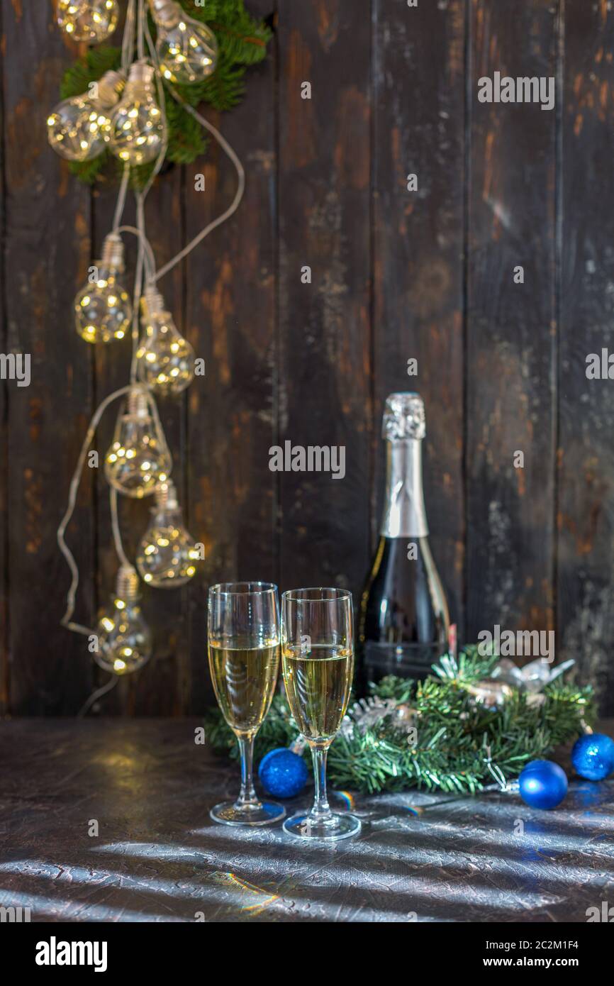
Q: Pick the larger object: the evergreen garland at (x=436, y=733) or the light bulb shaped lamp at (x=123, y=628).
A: The evergreen garland
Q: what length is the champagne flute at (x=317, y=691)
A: 0.20 m
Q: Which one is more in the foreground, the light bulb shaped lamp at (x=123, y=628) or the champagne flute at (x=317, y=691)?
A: The champagne flute
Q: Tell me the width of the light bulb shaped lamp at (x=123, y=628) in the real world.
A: 0.05 m
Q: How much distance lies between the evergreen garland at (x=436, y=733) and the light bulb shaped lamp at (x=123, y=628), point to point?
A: 0.36 m
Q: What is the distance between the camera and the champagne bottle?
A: 1.40 m
